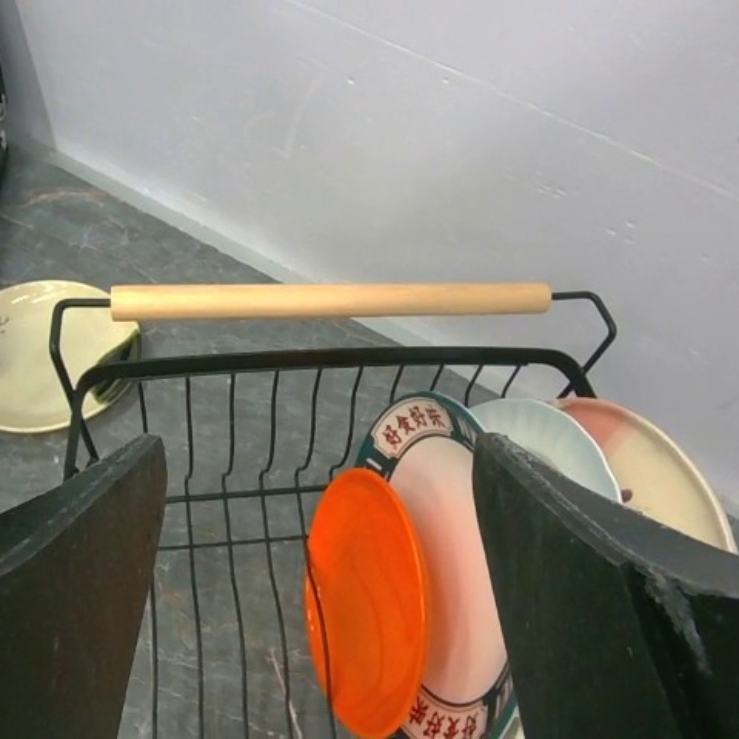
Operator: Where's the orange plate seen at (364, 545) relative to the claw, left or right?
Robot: right
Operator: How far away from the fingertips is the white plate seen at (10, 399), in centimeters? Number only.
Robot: 43.6
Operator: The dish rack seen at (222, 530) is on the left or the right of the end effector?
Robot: left
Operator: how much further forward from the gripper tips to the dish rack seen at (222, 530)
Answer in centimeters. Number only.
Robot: 13.4
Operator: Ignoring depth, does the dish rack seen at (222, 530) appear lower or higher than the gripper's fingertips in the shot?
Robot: lower
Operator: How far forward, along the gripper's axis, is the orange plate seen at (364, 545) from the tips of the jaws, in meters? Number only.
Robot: 0.088
